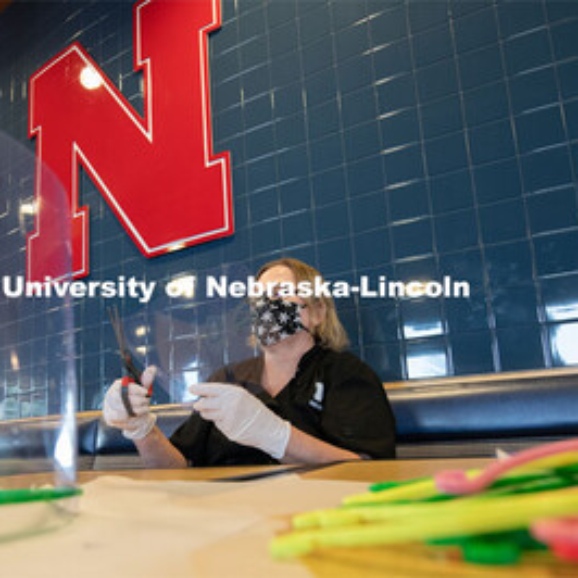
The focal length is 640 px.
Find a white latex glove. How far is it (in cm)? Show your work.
Location: (242, 418)
Edge pixels: (192, 385), (287, 446)
Size in the image = sqrt((287 - 192)^2 + (446 - 385)^2) = 113 px
Actual size: about 17.1 cm
Distance = focal length * actual size / size in the image = 640 * 17.1 / 113 = 96.8 cm
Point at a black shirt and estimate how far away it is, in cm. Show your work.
Location: (307, 407)
Edge pixels: (170, 437), (385, 398)
Size in the image = sqrt((385 - 170)^2 + (437 - 398)^2) = 219 px
Actual size: about 40.6 cm
Distance = focal length * actual size / size in the image = 640 * 40.6 / 219 = 118.6 cm
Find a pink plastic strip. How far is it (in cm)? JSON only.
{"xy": [539, 453], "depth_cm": 34.4}
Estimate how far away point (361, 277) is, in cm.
142.9
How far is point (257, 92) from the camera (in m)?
1.672
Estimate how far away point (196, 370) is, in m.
1.673
